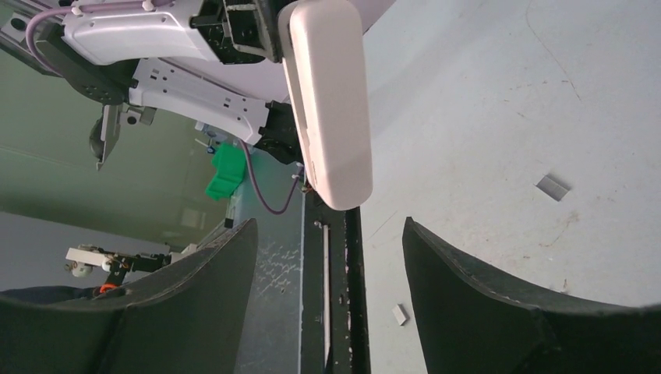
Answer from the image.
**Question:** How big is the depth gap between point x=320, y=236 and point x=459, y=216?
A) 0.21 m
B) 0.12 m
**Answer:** A

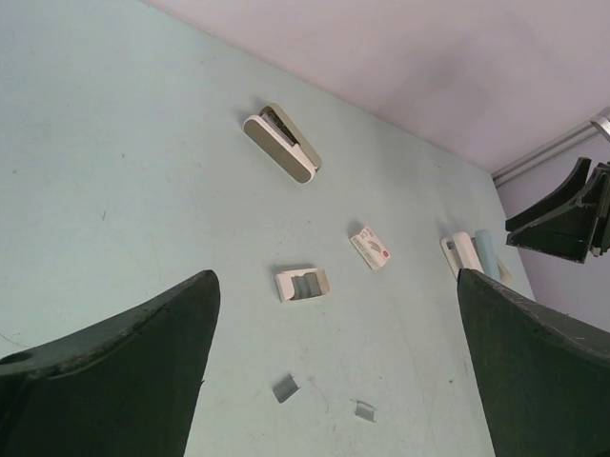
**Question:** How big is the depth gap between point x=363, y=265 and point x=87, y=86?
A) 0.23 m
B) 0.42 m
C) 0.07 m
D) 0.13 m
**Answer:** D

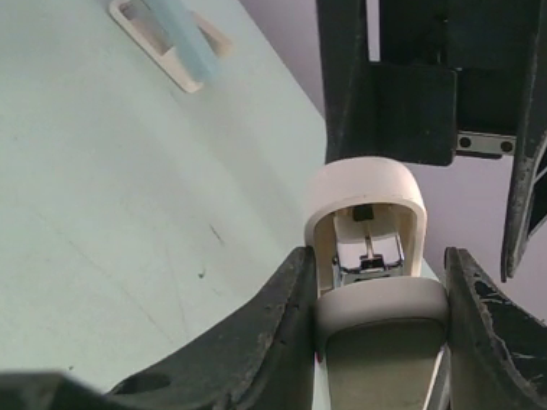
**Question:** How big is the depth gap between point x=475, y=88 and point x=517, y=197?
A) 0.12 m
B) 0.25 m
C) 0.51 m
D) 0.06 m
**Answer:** D

